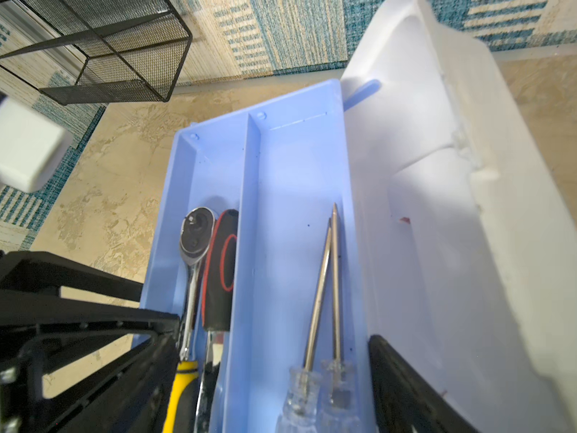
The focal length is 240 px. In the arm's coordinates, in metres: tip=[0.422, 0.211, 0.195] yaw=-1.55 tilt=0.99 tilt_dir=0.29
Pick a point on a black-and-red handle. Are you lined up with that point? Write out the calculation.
Black-and-red handle: at (220, 260)
Spot straight below the gripper: (296, 351)
Error right in the picture ≈ -0.037 m
Error up in the picture ≈ 0.044 m
Picture right, in the arm's axes = (cos(yaw), sin(yaw)) = (cos(-1.55), sin(-1.55)) = (0.021, -1.000)
Picture up, in the arm's axes = (-sin(yaw), cos(yaw)) = (1.000, 0.021)
Move = error right * picture right + error up * picture up = -0.037 * (0.021, -1.000) + 0.044 * (1.000, 0.021) = (0.043, 0.038) m
New position = tip + move = (0.422, 0.211) + (0.043, 0.038) = (0.465, 0.249) m
Length of the move = sqrt(0.043^2 + 0.038^2) = 0.057 m
Lined up (within 0.02 m)? 0.057 >= 0.02, so no
